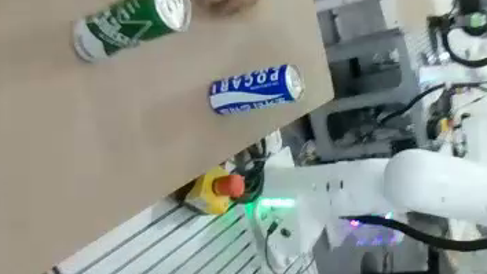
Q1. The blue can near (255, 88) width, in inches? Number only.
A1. 2.0

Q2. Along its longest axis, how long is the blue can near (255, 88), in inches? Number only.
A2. 5.4

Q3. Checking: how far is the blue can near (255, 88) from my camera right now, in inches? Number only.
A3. 26.5

